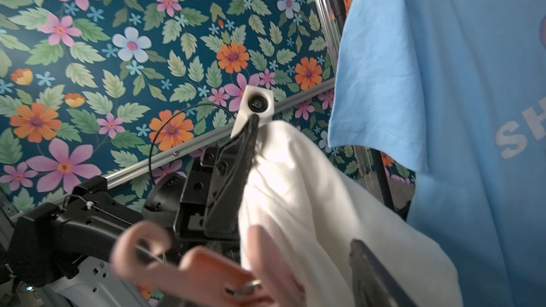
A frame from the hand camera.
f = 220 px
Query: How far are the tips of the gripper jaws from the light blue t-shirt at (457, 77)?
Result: about 21.6 cm
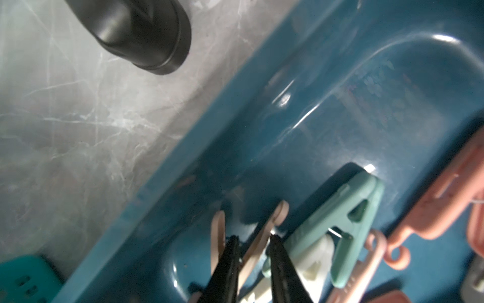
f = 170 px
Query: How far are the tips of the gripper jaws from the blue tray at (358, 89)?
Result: about 9.4 cm
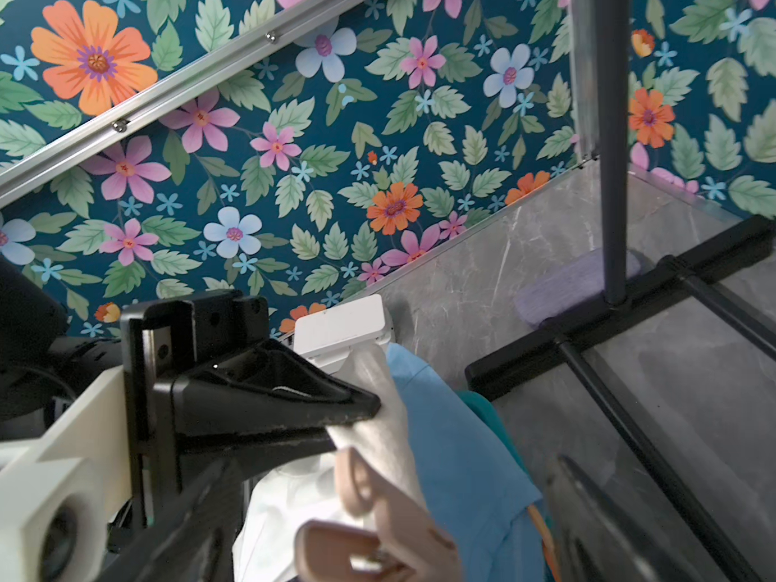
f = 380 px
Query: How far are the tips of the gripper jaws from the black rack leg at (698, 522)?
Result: about 36.2 cm
